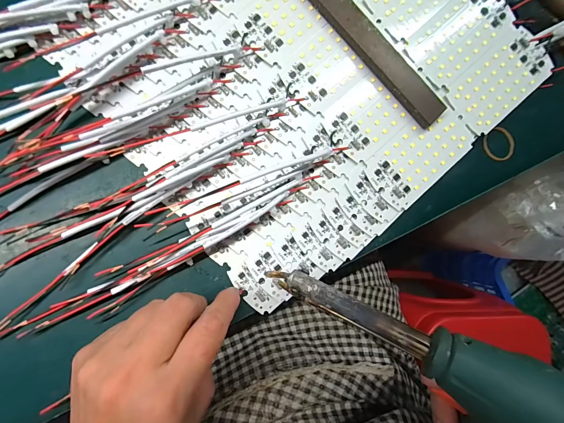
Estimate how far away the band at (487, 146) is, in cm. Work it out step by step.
Opposite edges: (498, 126), (498, 161)
Real span ~ 3.3 cm
Apparent span = 161 - 126 = 35 px
Focal length ~ 290 px
Distance = focal length * real span / apparent span = 290 * 3.3 / 35 = 27.3 cm
